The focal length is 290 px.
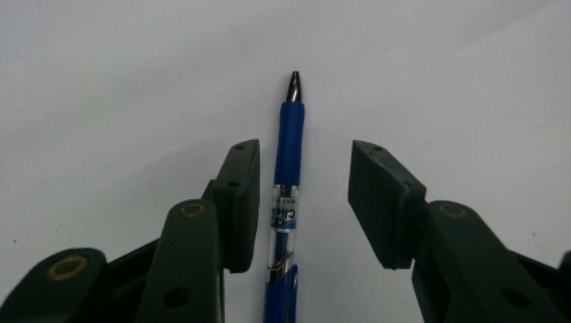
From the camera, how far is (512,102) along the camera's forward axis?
151 mm

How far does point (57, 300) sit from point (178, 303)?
2.0 centimetres

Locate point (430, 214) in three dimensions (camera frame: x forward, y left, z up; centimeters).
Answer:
(7.1, -3.5, -1.3)

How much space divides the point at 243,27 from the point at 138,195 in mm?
96

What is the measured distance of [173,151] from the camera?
0.453 feet

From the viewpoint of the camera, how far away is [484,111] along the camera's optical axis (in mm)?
150

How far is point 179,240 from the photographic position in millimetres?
60

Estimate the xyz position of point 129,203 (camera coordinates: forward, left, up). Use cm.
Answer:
(13.5, 7.2, -2.0)

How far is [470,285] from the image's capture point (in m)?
0.050

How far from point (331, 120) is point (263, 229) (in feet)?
0.205

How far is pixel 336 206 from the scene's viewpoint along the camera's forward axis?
141 millimetres

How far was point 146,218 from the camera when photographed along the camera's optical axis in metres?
0.135

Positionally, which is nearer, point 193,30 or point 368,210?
point 368,210

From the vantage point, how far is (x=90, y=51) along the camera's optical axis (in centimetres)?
13.9

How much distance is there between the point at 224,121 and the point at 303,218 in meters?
0.060

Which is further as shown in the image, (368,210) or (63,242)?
(63,242)

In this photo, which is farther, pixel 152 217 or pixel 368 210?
pixel 152 217

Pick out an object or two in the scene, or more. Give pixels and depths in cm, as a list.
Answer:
- pen (287,182): 13.1 cm
